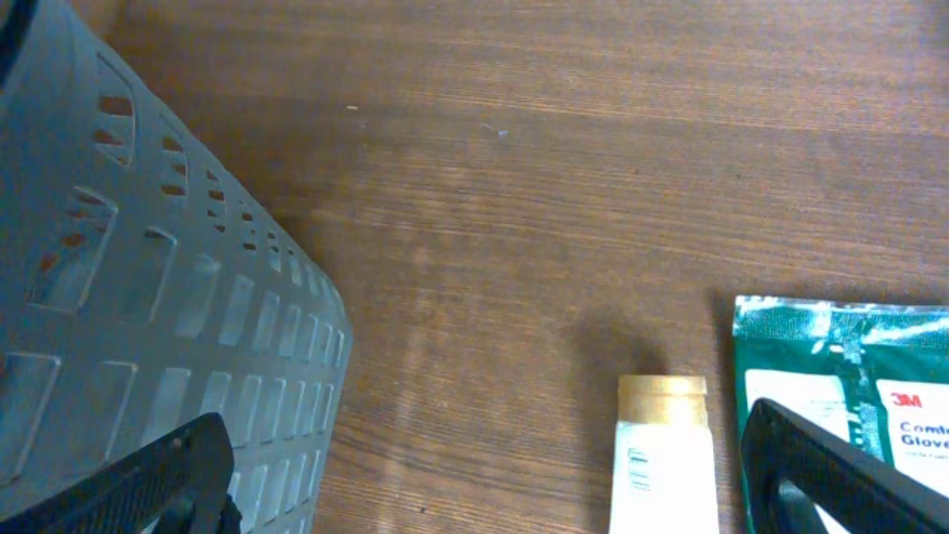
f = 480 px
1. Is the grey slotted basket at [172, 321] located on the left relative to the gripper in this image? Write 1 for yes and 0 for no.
1
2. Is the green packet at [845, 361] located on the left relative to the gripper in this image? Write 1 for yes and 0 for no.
0
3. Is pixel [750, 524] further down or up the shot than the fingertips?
down
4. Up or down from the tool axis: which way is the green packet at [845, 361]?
down
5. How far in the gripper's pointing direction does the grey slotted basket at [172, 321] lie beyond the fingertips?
roughly 5.4 centimetres
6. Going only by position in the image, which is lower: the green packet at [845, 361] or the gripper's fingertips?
the gripper's fingertips
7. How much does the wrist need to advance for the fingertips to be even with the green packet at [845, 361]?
roughly 15.6 centimetres
